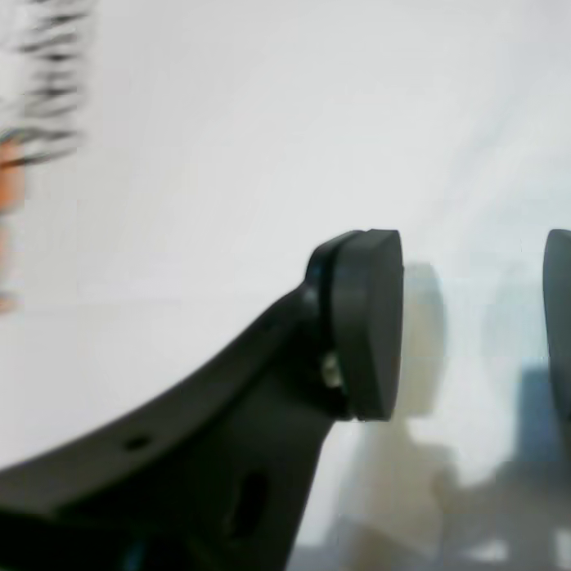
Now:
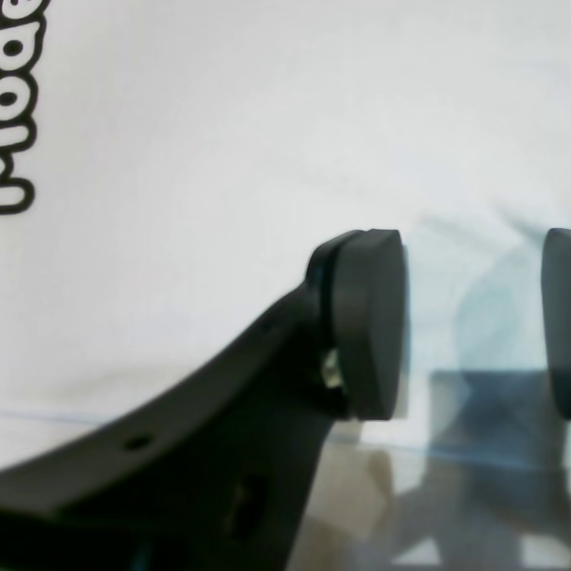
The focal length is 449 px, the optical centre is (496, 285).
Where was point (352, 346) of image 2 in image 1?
on the gripper
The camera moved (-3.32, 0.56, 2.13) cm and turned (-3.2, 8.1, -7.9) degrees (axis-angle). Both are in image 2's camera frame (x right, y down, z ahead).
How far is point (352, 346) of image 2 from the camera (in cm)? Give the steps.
Match in image 1: it moves with the camera, so can't triangulate
Depth ≈ 8.3 cm
